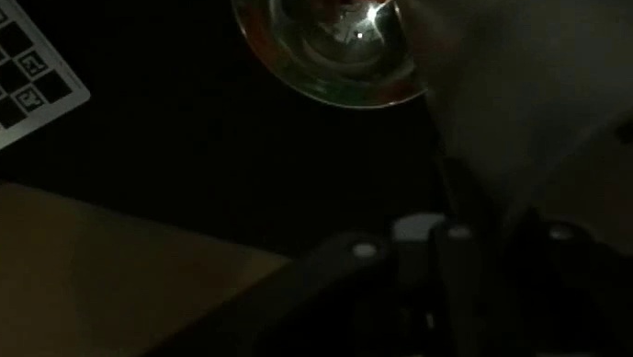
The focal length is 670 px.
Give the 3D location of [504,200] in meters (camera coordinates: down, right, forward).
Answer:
(0.004, 0.040, 0.140)

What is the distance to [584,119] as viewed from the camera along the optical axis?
0.122 meters

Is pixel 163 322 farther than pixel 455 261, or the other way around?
pixel 163 322

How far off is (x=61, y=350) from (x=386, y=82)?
0.293 meters

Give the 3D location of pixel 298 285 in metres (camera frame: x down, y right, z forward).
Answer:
(0.017, -0.003, 0.111)

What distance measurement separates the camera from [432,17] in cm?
18.5

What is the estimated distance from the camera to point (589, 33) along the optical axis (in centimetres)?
13.4

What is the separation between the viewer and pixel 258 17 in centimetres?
34.5

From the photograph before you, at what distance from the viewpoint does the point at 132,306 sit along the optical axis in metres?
0.504

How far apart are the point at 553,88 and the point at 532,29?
2.0cm

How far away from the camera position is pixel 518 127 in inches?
5.38

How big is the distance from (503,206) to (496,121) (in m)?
0.018

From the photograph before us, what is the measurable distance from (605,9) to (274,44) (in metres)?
0.230

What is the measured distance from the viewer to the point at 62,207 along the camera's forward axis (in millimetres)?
563

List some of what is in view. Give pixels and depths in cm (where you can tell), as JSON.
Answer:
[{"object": "tall frosted cup", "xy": [578, 22], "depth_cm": 13.9}, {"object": "small clear bowl", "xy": [303, 13]}]

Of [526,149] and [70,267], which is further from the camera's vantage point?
[70,267]

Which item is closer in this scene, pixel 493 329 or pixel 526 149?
pixel 493 329

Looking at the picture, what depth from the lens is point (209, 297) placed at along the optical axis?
1.682 ft
